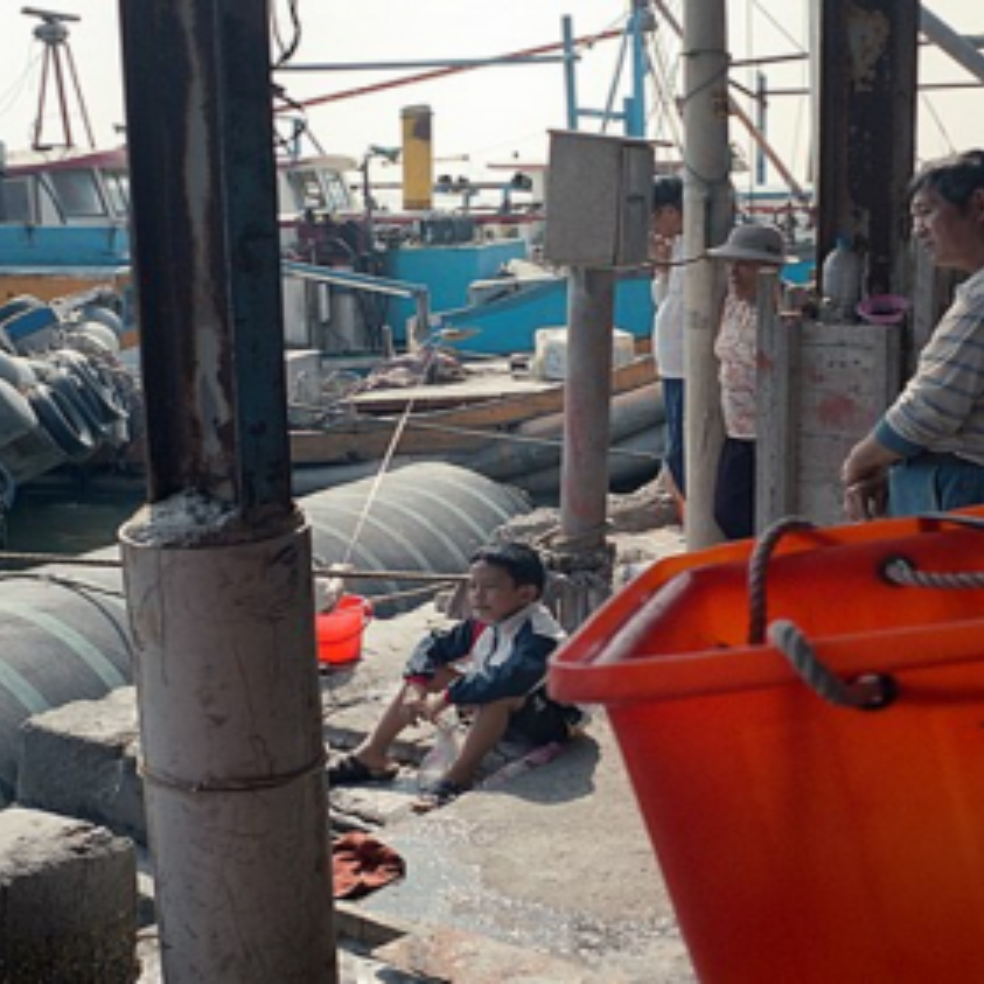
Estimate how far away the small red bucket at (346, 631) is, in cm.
671.1
